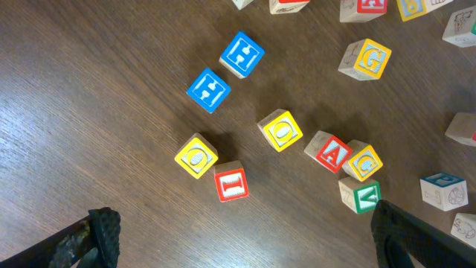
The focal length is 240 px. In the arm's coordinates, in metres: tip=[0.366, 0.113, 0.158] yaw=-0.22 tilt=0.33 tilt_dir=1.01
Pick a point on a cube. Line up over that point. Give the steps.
Cube: at (366, 58)
Spot straight below the gripper: (219, 143)
Error right in the picture ~ 0.141 m
Error up in the picture ~ 0.088 m
Picture right, in the arm's axes = (cos(yaw), sin(yaw)) = (cos(-0.22), sin(-0.22)) = (0.976, -0.218)
Picture up, in the arm's axes = (-sin(yaw), cos(yaw)) = (0.218, 0.976)
Move = error right * picture right + error up * picture up = 0.141 * (0.976, -0.218) + 0.088 * (0.218, 0.976) = (0.157, 0.055) m
Target = tip + move = (0.366, 0.113) + (0.157, 0.055) = (0.523, 0.168) m
Distance to move = sqrt(0.157**2 + 0.055**2) = 0.166 m
Lined up to begin with (within 0.02 m)? 0.166 >= 0.02, so no
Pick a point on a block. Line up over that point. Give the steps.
Block: at (278, 126)
Spot straight below the gripper: (219, 143)
Error right in the picture ~ 0.056 m
Error up in the picture ~ 0.022 m
Picture right, in the arm's axes = (cos(yaw), sin(yaw)) = (cos(-0.22), sin(-0.22)) = (0.976, -0.218)
Picture up, in the arm's axes = (-sin(yaw), cos(yaw)) = (0.218, 0.976)
Move = error right * picture right + error up * picture up = 0.056 * (0.976, -0.218) + 0.022 * (0.218, 0.976) = (0.059, 0.009) m
Target = tip + move = (0.366, 0.113) + (0.059, 0.009) = (0.425, 0.122) m
Distance to move = sqrt(0.059**2 + 0.009**2) = 0.060 m
Lined up to begin with (within 0.02 m)? 0.060 >= 0.02, so no
